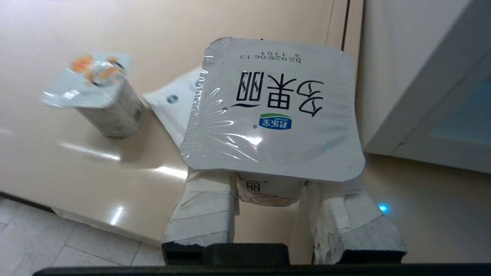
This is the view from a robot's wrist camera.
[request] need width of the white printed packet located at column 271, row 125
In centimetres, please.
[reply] 6.3 centimetres.
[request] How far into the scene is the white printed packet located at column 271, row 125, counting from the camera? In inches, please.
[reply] 3.6 inches.
